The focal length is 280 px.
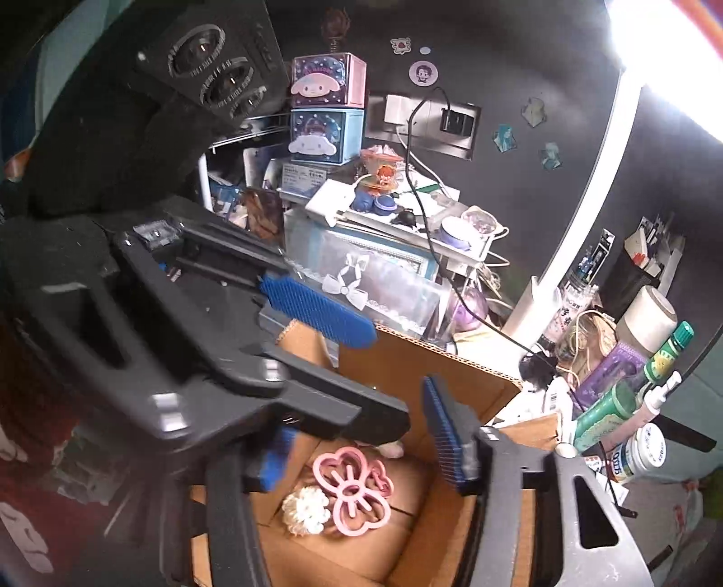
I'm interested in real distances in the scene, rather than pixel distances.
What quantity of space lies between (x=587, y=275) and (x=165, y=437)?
494 millimetres

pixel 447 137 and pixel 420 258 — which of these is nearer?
pixel 420 258

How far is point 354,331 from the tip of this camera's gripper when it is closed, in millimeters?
28

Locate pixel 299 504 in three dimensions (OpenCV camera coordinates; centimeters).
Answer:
(-5.5, 17.8, 20.1)

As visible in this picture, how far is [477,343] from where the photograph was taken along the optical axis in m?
0.389

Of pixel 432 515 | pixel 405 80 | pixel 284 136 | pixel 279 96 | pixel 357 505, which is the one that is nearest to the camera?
pixel 432 515

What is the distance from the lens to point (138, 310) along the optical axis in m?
0.054

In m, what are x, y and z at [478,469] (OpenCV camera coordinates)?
(0.033, 0.046, 0.064)

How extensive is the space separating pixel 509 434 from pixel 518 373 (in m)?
0.225

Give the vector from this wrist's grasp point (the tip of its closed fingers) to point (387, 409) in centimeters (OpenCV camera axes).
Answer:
(0.6, -1.0, -5.9)

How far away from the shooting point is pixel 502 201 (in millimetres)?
405

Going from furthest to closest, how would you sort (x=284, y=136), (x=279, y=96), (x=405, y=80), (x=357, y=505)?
1. (x=284, y=136)
2. (x=279, y=96)
3. (x=405, y=80)
4. (x=357, y=505)

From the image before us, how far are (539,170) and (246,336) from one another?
53.2cm

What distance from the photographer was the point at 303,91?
0.295 meters

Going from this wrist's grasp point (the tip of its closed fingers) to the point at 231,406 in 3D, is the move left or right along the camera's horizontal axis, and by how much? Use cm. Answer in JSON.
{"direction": "left", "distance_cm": 2.7}

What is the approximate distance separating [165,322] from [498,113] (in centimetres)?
48.8

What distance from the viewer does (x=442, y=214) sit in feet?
1.179

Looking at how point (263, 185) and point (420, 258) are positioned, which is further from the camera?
point (263, 185)

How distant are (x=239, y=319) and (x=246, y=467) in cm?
38.5

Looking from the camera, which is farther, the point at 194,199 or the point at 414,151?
the point at 414,151

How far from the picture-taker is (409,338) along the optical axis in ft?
0.566

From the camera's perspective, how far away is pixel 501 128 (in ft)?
1.098

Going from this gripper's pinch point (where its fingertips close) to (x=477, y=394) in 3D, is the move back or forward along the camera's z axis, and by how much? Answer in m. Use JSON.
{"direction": "forward", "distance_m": 0.042}

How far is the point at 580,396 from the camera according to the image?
1.049ft

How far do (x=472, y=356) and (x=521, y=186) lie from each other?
0.955 ft

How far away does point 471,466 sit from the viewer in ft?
0.214

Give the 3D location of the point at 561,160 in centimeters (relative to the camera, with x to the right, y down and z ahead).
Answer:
(31.9, -23.3, 30.9)
